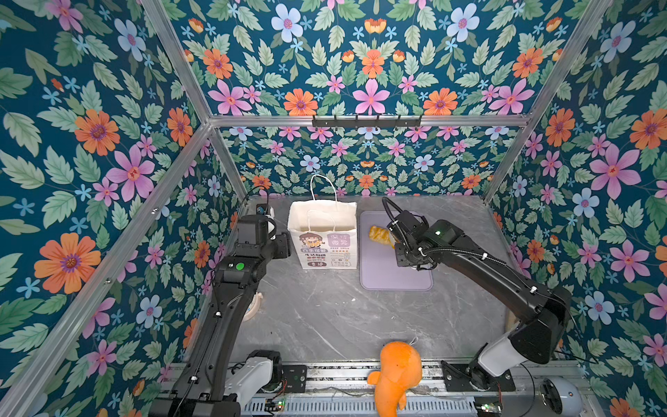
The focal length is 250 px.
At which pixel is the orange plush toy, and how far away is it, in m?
(401, 364), 0.699 m
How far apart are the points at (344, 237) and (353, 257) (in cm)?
13.0
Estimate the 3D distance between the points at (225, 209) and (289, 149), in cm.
39.4
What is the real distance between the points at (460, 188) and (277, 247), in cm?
93.9
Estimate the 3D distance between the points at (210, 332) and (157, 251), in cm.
47.4
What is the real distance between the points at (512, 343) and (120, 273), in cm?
90.5
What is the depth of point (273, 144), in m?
1.047
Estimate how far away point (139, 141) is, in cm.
67.6
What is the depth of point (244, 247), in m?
0.542
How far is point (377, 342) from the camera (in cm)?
82.9
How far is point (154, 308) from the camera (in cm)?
73.7
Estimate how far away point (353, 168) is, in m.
1.146
